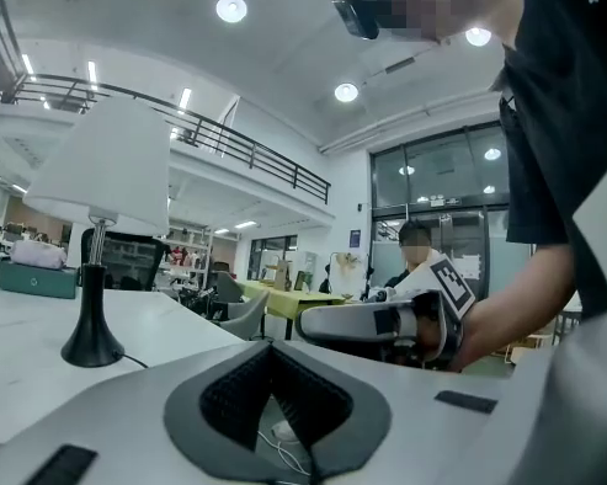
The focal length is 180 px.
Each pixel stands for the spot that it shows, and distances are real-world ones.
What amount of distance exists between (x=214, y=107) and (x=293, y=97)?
6.668 feet

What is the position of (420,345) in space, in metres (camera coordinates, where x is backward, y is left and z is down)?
(-0.156, -0.116, 0.096)

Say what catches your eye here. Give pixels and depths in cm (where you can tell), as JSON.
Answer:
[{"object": "lamp", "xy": [104, 177], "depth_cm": 11.7}, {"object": "thin dark cord", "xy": [139, 362]}]

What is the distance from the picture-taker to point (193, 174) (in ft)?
8.91

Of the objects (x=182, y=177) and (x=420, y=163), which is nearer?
(x=182, y=177)

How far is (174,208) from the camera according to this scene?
412.5 centimetres

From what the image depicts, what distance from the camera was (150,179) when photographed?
0.18 m

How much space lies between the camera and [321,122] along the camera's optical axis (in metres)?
4.81

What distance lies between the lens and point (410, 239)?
42.80 inches

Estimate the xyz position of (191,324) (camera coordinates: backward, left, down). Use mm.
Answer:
(-373, 266, 201)

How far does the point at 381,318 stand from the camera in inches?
5.58

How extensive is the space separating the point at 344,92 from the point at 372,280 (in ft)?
14.11

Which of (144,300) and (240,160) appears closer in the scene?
(144,300)

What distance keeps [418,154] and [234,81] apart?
462.4cm

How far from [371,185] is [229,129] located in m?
3.66

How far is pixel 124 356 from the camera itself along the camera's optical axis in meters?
0.16

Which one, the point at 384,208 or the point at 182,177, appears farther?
the point at 384,208

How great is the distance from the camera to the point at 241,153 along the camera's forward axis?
3.45 metres
